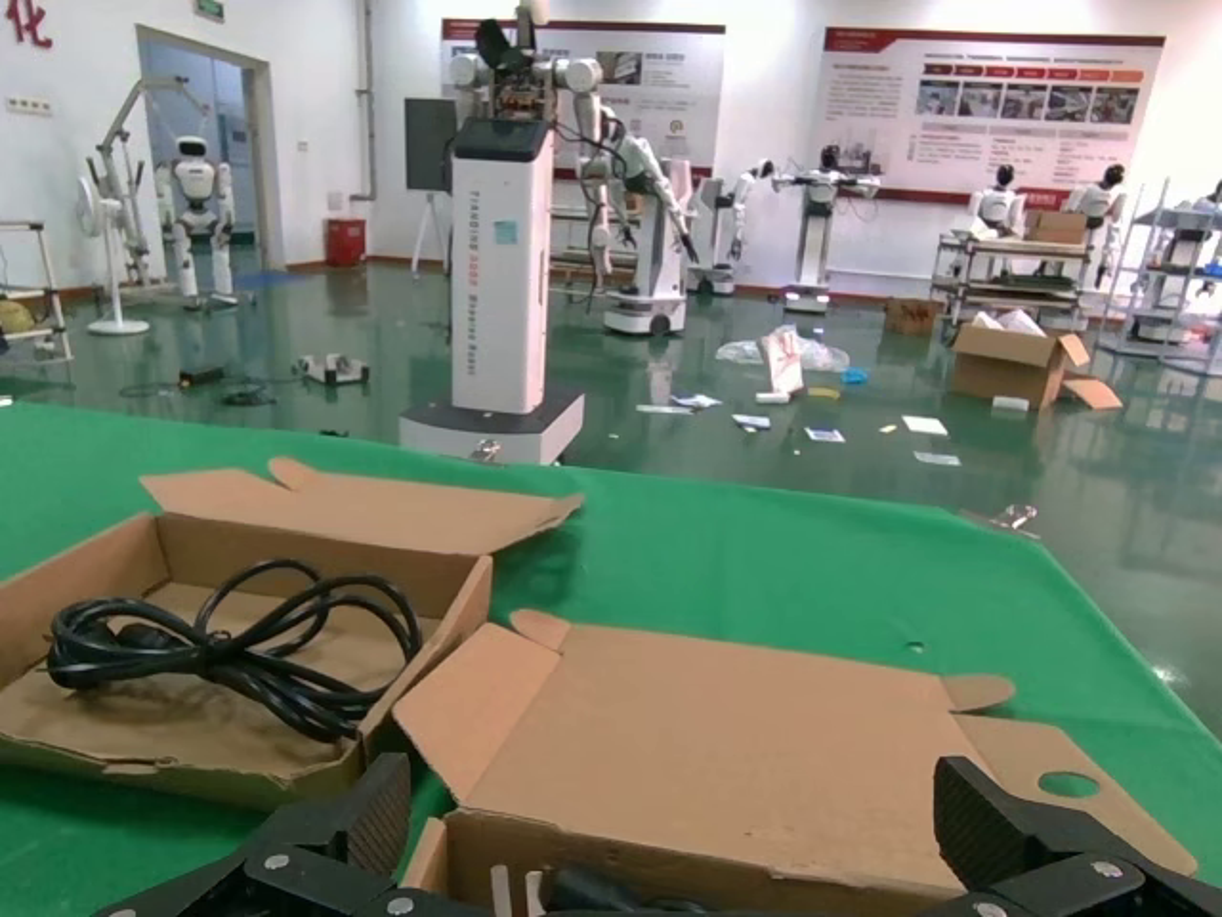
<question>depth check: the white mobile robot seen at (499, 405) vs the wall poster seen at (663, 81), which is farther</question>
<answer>wall poster</answer>
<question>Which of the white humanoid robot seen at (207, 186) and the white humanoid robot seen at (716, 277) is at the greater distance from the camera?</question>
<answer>white humanoid robot seen at (716, 277)</answer>
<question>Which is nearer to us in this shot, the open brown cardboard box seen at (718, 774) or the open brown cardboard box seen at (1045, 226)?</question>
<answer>open brown cardboard box seen at (718, 774)</answer>
